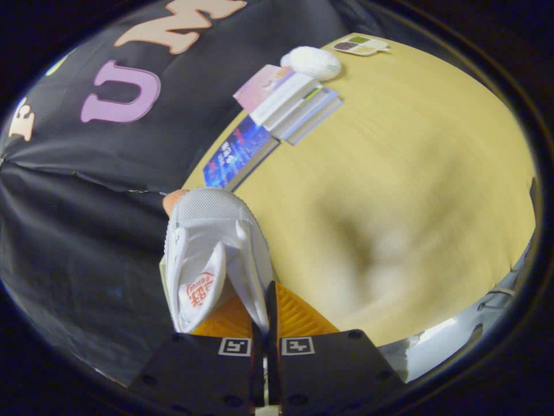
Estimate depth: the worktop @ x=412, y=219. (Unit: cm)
23.1cm
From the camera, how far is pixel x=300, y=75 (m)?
0.298m
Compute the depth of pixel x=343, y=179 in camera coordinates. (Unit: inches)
12.3in
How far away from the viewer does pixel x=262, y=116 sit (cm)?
34.0cm
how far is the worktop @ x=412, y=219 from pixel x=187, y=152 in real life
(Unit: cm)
83.3cm
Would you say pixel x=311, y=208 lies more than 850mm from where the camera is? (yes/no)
No
